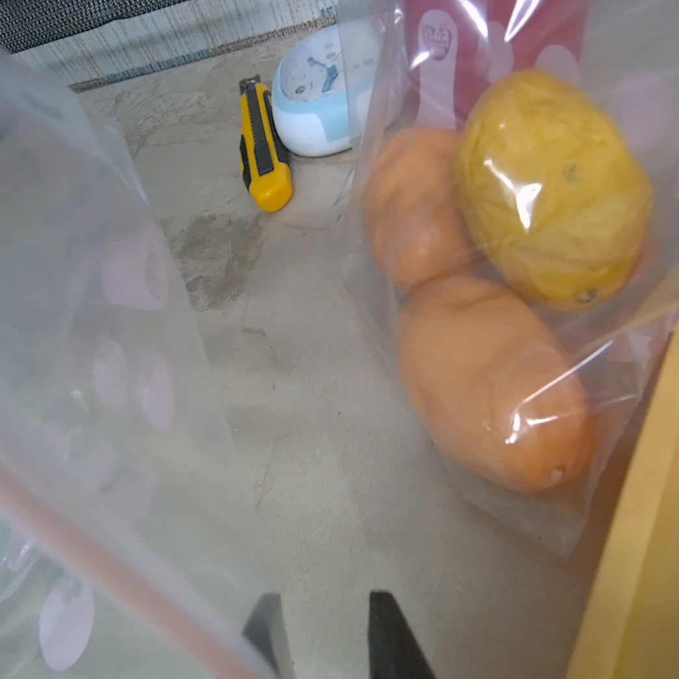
### Is the tan potato at (x=495, y=388) less than 20 centimeters away from the gripper tips or not?
Yes

### Is the yellow utility knife at (x=265, y=156) less than 70 centimeters away from the gripper tips or not?
Yes

### Is the alarm clock at (x=321, y=83) less than 20 centimeters away from the gripper tips or not?
No

